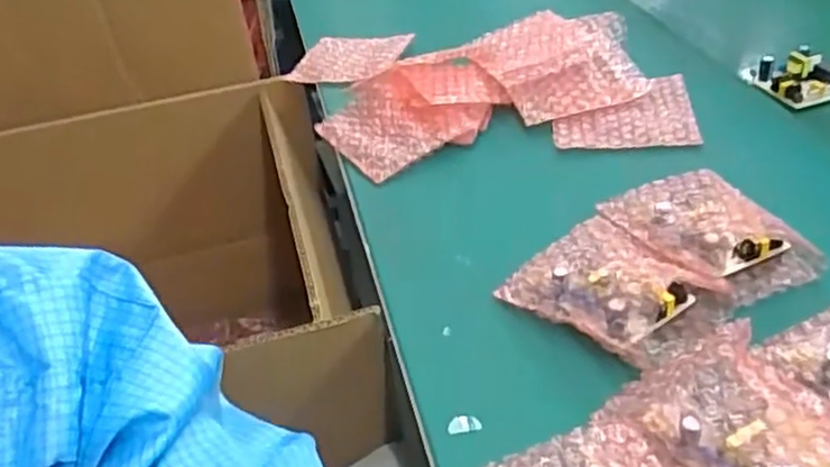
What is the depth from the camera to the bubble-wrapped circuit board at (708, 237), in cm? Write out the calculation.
Opposite edges: (597, 206), (824, 267)
Actual span parallel to the image plane ≈ 14.9 cm
Apparent span = √((824 − 597)² + (267 − 206)²) = 235 px
Focal length ≈ 760 px
Distance from the camera = focal length × actual span ÷ apparent span = 760 × 14.9 ÷ 235 = 48.2 cm
